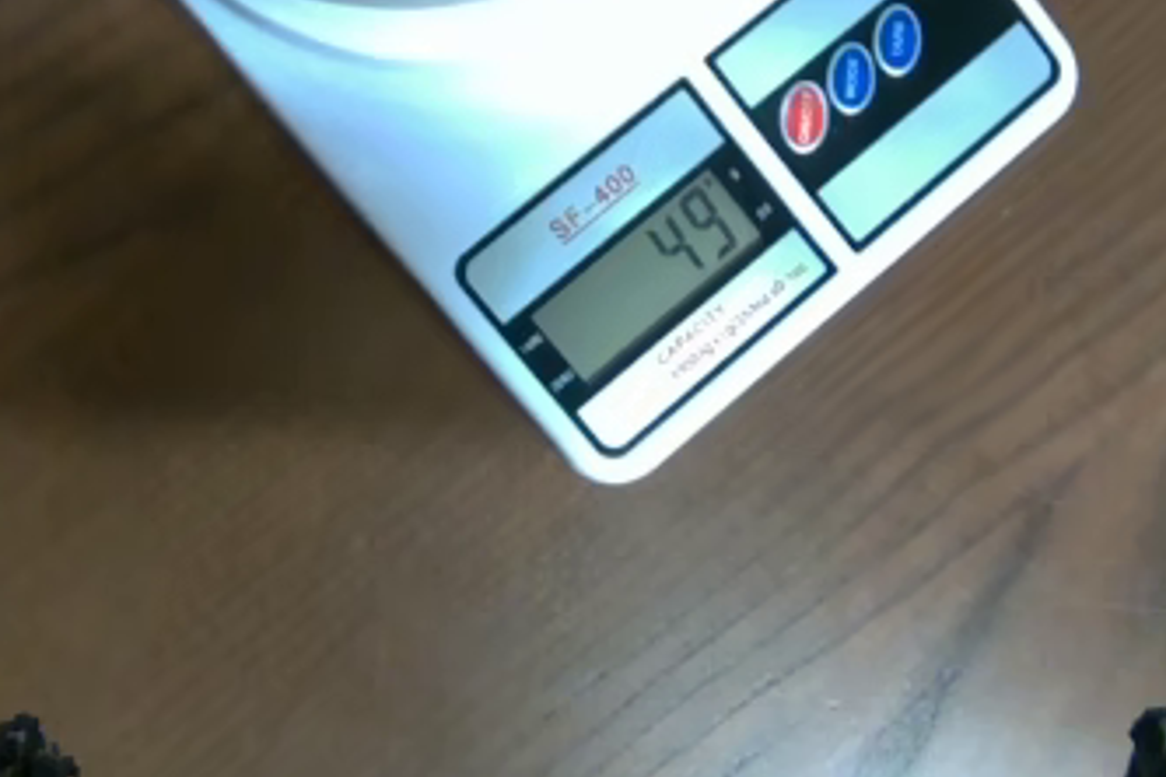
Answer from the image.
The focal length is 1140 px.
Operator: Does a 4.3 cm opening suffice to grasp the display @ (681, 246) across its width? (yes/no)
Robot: Yes.
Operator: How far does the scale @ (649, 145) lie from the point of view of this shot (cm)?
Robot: 25.1 cm.
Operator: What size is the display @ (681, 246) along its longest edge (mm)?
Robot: Roughly 52 mm.
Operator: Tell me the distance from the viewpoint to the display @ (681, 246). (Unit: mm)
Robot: I'd estimate 252 mm.
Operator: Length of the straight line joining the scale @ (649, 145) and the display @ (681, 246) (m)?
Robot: ~0.023 m
